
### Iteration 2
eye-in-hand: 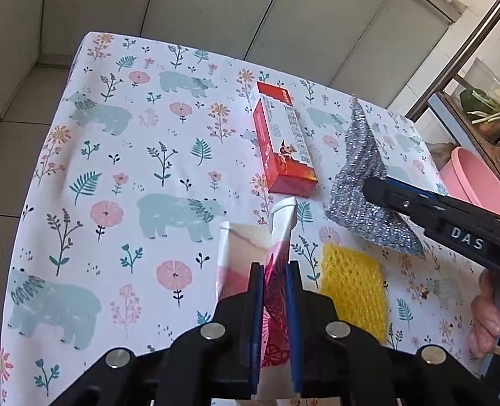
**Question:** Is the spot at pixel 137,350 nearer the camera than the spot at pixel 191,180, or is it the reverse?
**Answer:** spot at pixel 137,350

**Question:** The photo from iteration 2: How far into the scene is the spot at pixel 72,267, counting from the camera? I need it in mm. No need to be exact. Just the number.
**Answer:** 161

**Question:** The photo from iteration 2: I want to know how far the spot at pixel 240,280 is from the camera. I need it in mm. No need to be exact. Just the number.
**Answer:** 129


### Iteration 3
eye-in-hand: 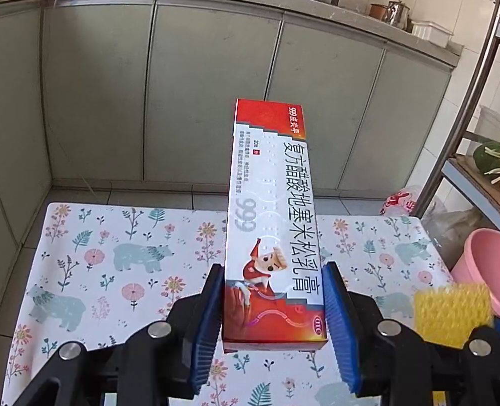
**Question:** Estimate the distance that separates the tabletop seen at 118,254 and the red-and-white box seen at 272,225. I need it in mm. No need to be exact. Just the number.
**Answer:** 237

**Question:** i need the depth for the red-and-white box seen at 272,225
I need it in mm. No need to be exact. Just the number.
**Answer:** 130

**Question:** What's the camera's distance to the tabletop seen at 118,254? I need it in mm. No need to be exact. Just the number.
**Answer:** 306

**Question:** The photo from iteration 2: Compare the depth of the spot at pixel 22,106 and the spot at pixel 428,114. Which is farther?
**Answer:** spot at pixel 428,114

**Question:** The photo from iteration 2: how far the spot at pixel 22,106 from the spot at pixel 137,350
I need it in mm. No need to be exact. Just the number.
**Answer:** 967

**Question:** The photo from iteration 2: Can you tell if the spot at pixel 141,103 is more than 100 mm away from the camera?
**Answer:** yes

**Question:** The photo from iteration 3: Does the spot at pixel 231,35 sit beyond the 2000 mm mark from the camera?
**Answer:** no

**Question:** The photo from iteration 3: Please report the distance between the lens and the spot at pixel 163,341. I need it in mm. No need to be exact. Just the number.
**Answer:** 72

